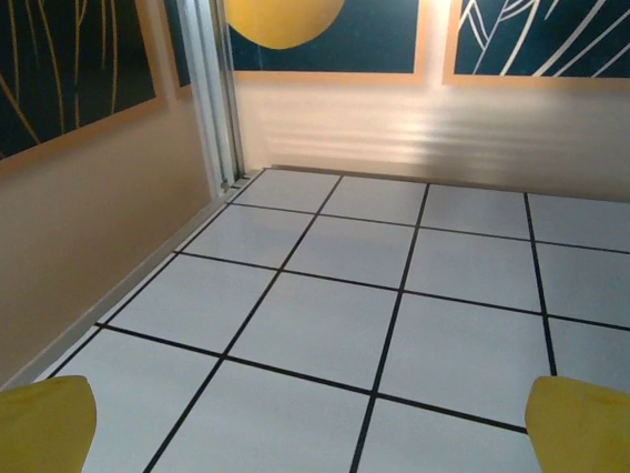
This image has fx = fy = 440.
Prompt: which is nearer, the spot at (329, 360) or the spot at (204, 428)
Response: the spot at (204, 428)

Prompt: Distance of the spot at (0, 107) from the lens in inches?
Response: 11.9 inches

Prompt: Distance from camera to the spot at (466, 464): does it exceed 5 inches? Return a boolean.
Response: true

